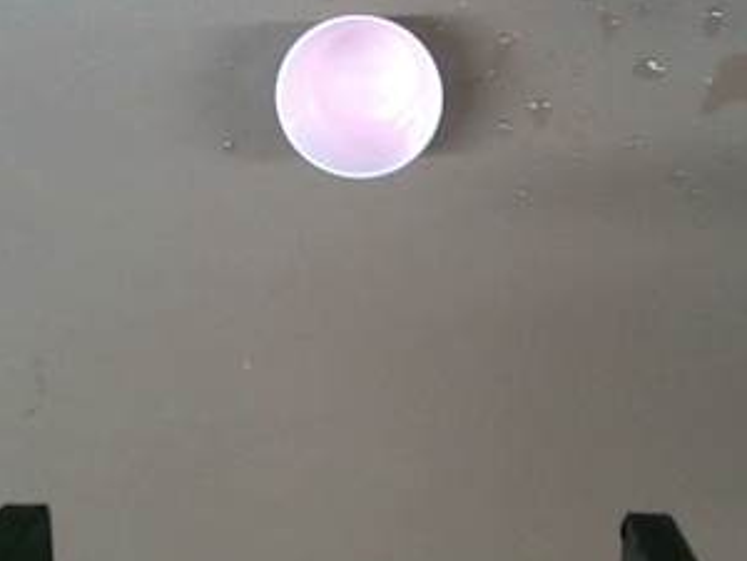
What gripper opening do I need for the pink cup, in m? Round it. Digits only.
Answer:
0.08
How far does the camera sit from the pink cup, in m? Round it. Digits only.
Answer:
0.49
